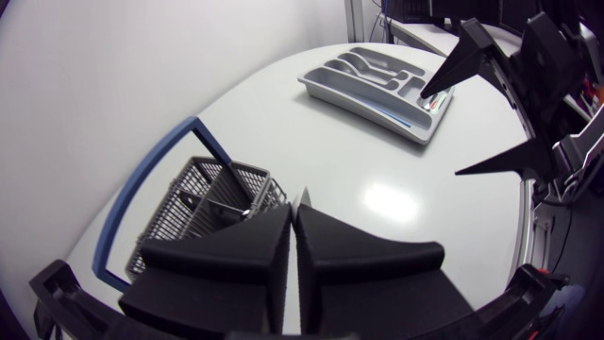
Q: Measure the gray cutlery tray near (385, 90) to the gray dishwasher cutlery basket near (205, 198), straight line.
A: around 435 millimetres
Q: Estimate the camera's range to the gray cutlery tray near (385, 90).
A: around 452 millimetres
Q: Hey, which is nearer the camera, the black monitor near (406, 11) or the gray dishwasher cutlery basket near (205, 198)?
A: the gray dishwasher cutlery basket
